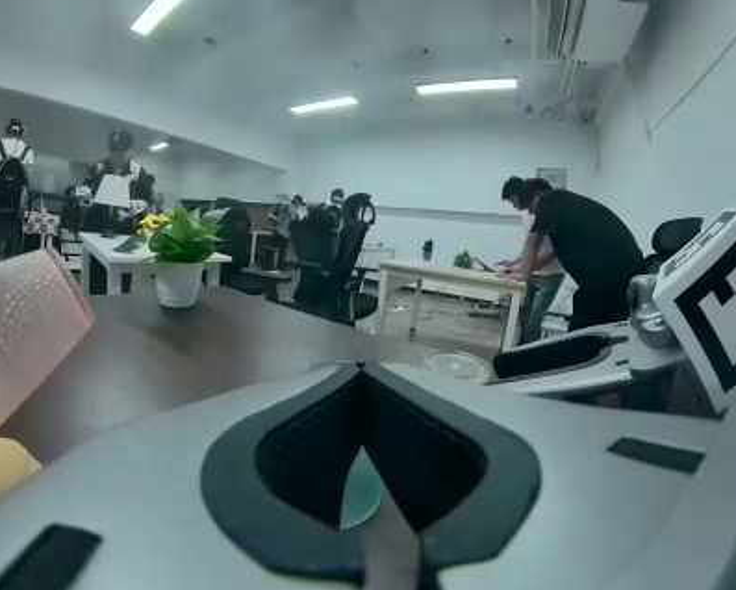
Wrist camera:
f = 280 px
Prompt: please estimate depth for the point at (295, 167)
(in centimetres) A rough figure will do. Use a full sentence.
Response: The estimated depth of the point at (295, 167) from the camera is 547 cm.

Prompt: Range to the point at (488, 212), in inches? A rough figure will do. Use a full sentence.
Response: Looking through the camera, the point at (488, 212) is about 163 in away.

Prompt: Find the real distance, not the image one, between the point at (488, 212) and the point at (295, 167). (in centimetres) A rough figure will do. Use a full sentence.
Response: The 3D distance between the point at (488, 212) and the point at (295, 167) comes to 402 cm.

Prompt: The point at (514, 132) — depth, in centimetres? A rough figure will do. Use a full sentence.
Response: From the lens, the point at (514, 132) is about 366 cm away.

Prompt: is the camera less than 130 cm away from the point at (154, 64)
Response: no

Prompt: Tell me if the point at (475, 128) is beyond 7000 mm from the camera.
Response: no

